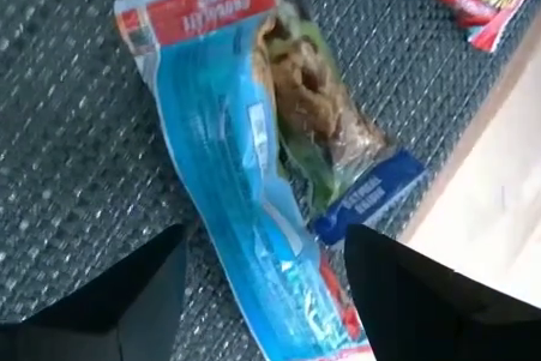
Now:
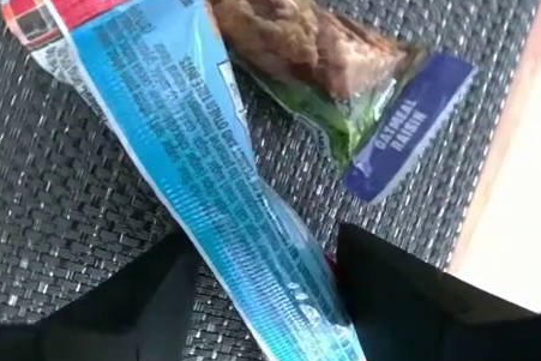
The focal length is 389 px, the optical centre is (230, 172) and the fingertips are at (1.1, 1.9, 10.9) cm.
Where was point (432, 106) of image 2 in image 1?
[390, 187]
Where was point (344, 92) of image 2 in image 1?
[341, 161]
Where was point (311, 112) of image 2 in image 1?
[310, 166]
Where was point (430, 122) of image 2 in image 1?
[386, 199]
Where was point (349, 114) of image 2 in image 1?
[336, 177]
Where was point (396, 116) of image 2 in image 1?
[364, 187]
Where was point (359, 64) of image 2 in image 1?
[357, 143]
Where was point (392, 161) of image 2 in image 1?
[353, 220]
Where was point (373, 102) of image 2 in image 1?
[355, 173]
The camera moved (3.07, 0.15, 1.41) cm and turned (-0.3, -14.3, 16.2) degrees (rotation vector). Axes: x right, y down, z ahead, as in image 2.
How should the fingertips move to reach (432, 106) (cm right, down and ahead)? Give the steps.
Match in image 1: (390, 187)
Lens distortion: small
Without the rotation = (390, 187) rotated by (0.3, 14.3, -16.2) degrees = (515, 120)
Disparity in x = 515 - 432 = 83 px
Pixels from centre = 515 - 230 = 285 px
Depth = (focal length · move right - pixels from centre · move ahead) / disparity = (389 · 3.07 - 285 · 1.41) / 83 = (1194.23 - 401.85) / 83 = 792.38 / 83 = 9.5 cm
Right of the camera = (x - centre x) · depth / focal length = (432 - 230) · 9.5 / 389 = 4.9 cm
Down from the camera = (y - centre y) · depth / focal length = (106 - 172) · 9.5 / 389 = -1.6 cm
Offset = (right, down, depth) - fingertips = (4.9, -1.6, 9.5) - (1.1, 1.9, 10.9) = (3.8, -3.5, -1.4) cm
Between the fingers? no
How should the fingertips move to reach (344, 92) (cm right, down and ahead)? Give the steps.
Match in image 1: (341, 161)
Lens distortion: small
Without the rotation = (341, 161) rotated by (0.3, 14.3, -16.2) degrees = (446, 109)
Disparity in x = 446 - 344 = 102 px
Pixels from centre = 446 - 230 = 216 px
Depth = (focal length · move right - pixels from centre · move ahead) / disparity = (389 · 3.07 - 216 · 1.41) / 102 = (1194.23 - 304.56) / 102 = 889.67 / 102 = 8.7 cm
Right of the camera = (x - centre x) · depth / focal length = (344 - 230) · 8.7 / 389 = 2.5 cm
Down from the camera = (y - centre y) · depth / focal length = (92 - 172) · 8.7 / 389 = -1.8 cm
Offset = (right, down, depth) - fingertips = (2.5, -1.8, 8.7) - (1.1, 1.9, 10.9) = (1.4, -3.7, -2.2) cm
Between the fingers? no
